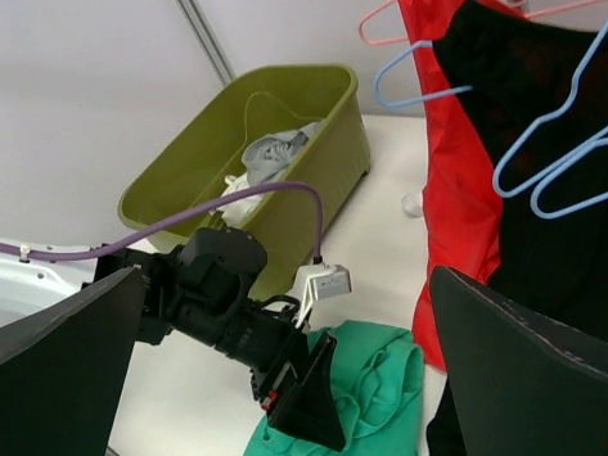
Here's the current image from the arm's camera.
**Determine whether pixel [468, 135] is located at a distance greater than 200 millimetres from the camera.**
yes

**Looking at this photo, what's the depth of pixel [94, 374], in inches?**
4.5 inches

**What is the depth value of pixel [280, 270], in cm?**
70.2 centimetres

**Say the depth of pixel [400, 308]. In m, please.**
0.650 metres

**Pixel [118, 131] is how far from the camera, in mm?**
963 millimetres

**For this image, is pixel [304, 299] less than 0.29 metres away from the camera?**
no

